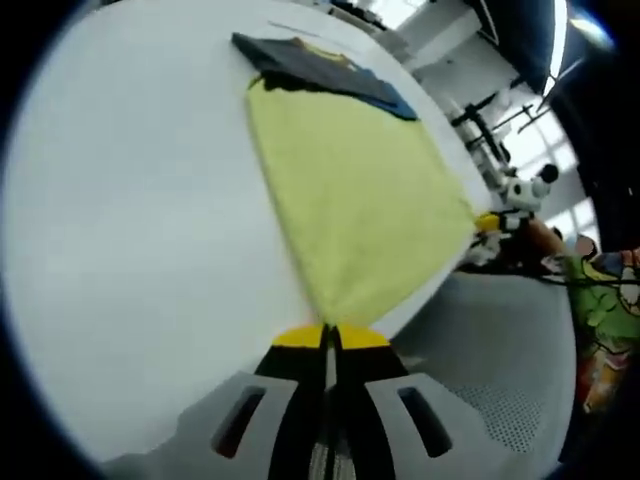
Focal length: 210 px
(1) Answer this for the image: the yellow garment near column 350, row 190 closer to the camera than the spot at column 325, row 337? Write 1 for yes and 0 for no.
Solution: 0
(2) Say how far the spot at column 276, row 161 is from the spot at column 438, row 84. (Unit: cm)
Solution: 495.2
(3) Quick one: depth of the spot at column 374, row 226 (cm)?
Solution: 18.2
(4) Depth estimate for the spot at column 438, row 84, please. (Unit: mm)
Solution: 3196
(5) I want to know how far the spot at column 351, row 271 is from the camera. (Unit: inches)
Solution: 6.0
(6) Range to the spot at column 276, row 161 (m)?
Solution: 0.150
